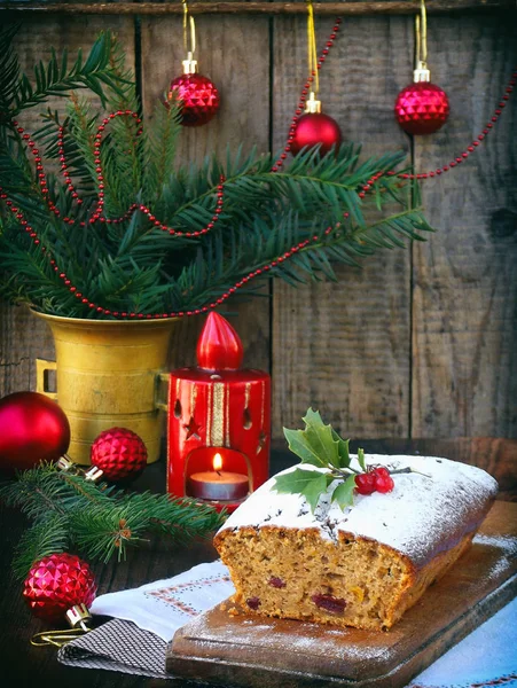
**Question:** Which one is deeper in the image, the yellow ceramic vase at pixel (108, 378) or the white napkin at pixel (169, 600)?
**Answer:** Looks like the yellow ceramic vase.

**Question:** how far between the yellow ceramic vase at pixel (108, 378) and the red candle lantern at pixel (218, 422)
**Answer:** About 14 centimeters, straight-line.

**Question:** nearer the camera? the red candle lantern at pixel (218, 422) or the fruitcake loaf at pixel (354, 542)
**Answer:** The fruitcake loaf is the nearer one.

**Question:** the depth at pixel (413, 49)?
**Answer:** Maybe 136 centimeters.

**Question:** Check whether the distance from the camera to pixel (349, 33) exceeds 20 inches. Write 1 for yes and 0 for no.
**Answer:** 1

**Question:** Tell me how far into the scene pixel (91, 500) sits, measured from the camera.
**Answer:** That's 107 centimeters.

